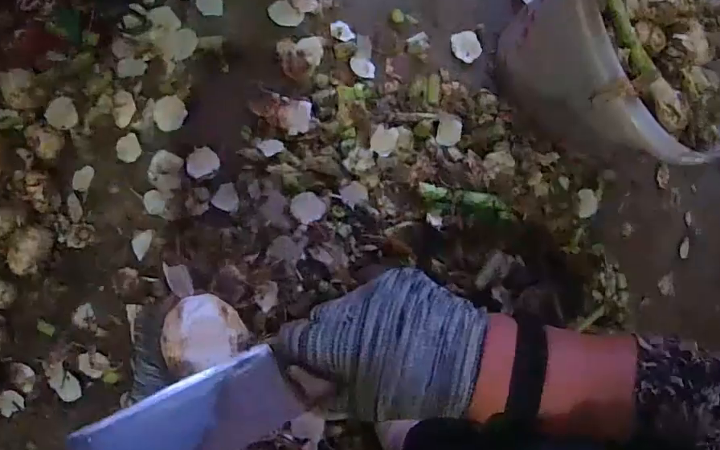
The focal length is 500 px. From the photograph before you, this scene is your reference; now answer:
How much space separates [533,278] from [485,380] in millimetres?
321

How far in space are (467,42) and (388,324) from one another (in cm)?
47.3

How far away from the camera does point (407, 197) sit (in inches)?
21.97

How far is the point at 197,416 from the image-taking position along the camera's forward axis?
0.25m

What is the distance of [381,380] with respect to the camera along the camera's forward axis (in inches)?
10.62

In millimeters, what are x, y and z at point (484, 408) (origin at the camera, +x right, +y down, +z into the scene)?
(79, 108, 279)

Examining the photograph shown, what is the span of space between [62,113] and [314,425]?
46.8 centimetres

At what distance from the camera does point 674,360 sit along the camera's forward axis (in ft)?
0.84

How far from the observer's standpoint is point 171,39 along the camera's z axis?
1.767 ft

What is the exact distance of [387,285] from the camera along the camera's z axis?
29.7 cm

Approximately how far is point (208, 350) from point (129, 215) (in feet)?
1.08

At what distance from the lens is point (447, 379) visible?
0.900 feet

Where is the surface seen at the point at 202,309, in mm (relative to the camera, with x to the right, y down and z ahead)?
(-95, 52, 287)

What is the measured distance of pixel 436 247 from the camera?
0.54 m

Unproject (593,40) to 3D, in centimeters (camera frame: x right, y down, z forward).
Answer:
(22.0, -16.8, 39.5)

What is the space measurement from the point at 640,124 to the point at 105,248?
59.4cm

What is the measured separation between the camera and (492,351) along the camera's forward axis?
0.926 ft
